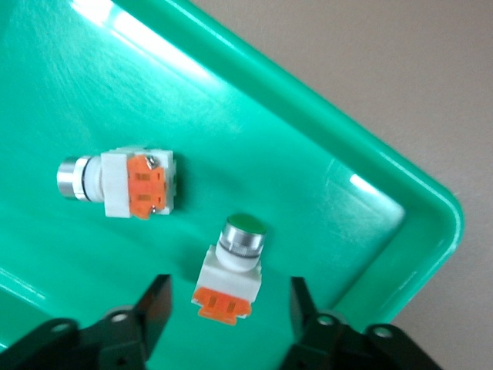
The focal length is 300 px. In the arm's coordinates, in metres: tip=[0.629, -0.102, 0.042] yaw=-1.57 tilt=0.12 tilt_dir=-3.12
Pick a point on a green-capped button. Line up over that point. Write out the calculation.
Green-capped button: pixel (233, 270)
Going straight down, the gripper lands at: (231, 287)
Error right in the image ~ 0.001 m
Error up in the image ~ 0.010 m
Image right, in the arm's axes = (cos(yaw), sin(yaw)) = (cos(-1.57), sin(-1.57)) = (0.001, -1.000)
Image up, in the arm's axes = (-sin(yaw), cos(yaw)) = (1.000, 0.001)
Move = error right * image right + error up * image up = 0.001 * (0.001, -1.000) + 0.010 * (1.000, 0.001) = (0.010, -0.001) m
Target = tip + move = (0.629, -0.102) + (0.010, -0.001) = (0.639, -0.103) m
Distance to move = sqrt(0.010**2 + (-0.001)**2) = 0.010 m
Already lined up (within 0.02 m)? 0.010 < 0.02, so yes
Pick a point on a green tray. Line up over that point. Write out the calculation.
Green tray: pixel (93, 77)
Going straight down, the gripper lands at: (231, 287)
Error right in the image ~ -0.081 m
Error up in the image ~ 0.125 m
Image right, in the arm's axes = (cos(yaw), sin(yaw)) = (cos(-1.57), sin(-1.57)) = (0.001, -1.000)
Image up, in the arm's axes = (-sin(yaw), cos(yaw)) = (1.000, 0.001)
Move = error right * image right + error up * image up = -0.081 * (0.001, -1.000) + 0.125 * (1.000, 0.001) = (0.125, 0.081) m
Target = tip + move = (0.629, -0.102) + (0.125, 0.081) = (0.754, -0.021) m
Distance to move = sqrt(0.125**2 + 0.081**2) = 0.149 m
Already lined up (within 0.02 m)? 0.149 >= 0.02, so no
